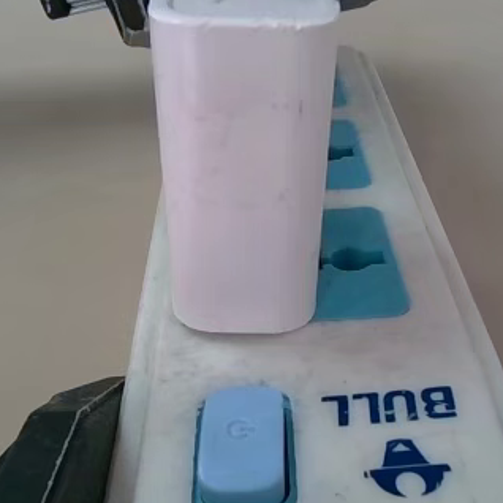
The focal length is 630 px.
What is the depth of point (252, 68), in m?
0.073
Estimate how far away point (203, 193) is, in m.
0.081
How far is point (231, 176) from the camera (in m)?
0.079
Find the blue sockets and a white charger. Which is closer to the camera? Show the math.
Blue sockets: pixel (364, 263), depth ≈ 10.8 cm
White charger: pixel (241, 151), depth ≈ 7.8 cm
Depths: 7.8 < 10.8
Closer to the camera: white charger
